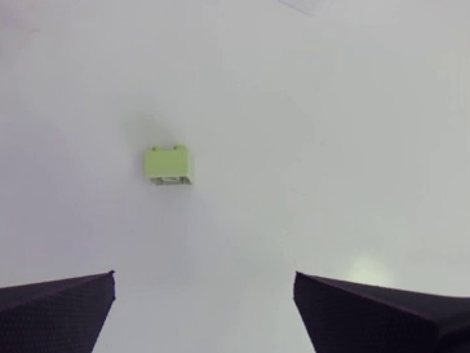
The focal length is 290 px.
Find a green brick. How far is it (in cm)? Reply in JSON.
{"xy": [168, 163], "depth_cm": 19.7}
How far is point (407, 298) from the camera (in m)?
0.059
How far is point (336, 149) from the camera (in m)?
0.223
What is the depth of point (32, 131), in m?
0.249
